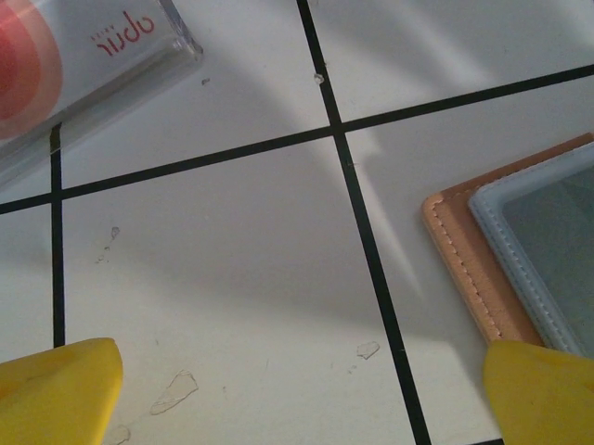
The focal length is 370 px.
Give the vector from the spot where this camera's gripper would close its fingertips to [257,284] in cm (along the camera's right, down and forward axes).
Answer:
(-1.3, -1.6, 1.8)

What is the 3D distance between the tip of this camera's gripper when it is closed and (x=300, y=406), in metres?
0.018

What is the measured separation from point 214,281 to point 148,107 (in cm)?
6.9

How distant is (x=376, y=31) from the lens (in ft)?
0.432

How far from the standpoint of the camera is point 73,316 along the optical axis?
11.4 cm

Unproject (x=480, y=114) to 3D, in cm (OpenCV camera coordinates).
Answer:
(6.1, -3.6, 11.9)

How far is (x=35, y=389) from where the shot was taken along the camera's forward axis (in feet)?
0.219

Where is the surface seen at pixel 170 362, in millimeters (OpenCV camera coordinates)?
(-37, 40, 107)

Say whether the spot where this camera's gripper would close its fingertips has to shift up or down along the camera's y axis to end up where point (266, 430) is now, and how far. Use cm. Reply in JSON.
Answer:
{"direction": "down", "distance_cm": 2.2}

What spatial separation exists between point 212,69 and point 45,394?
11.2 centimetres

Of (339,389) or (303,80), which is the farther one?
(303,80)

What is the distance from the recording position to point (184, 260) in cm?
11.5

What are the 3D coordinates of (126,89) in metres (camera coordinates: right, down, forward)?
(-0.060, -0.048, 0.130)

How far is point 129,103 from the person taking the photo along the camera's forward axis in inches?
5.23

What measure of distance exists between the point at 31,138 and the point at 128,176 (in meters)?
0.037

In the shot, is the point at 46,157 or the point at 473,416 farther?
the point at 46,157

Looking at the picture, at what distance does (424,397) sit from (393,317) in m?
0.022

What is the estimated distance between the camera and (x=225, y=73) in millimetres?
133

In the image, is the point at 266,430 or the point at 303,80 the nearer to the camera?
the point at 266,430

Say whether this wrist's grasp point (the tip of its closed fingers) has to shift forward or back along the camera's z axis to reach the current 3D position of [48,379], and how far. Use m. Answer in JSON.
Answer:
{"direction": "back", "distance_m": 0.023}

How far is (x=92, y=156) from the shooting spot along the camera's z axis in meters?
0.129

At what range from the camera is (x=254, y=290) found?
0.364ft

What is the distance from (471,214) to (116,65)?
0.125 m

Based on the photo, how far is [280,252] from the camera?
0.113 meters

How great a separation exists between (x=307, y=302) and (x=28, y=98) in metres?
0.111
